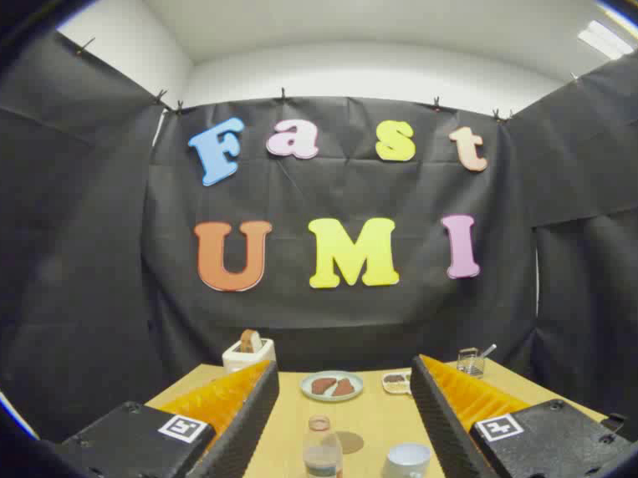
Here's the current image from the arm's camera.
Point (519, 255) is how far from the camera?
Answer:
0.971 meters
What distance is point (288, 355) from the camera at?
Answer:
0.949 meters
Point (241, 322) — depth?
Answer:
0.974 meters
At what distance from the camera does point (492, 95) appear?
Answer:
1.202 meters
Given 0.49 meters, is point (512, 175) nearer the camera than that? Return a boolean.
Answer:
false
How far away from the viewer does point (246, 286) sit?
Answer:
1.002 meters
